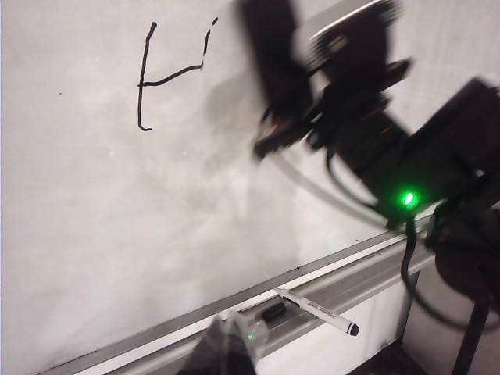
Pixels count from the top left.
Q: Would a person carrying the white black-capped marker near [316, 310] over to the whiteboard near [102, 226] have to move it toward the right or the left side of the photo?
A: Left
Q: Direction check: does moving the ledge near [157, 338] to the white black-capped marker near [316, 310] mean going left or right in the image?
A: Right
Q: Does the eraser near [273, 70] lie to the left of the gripper?
A: No
Q: Quick one: down or up in the image to get the gripper lined up with the ledge near [157, 338]?
A: Down
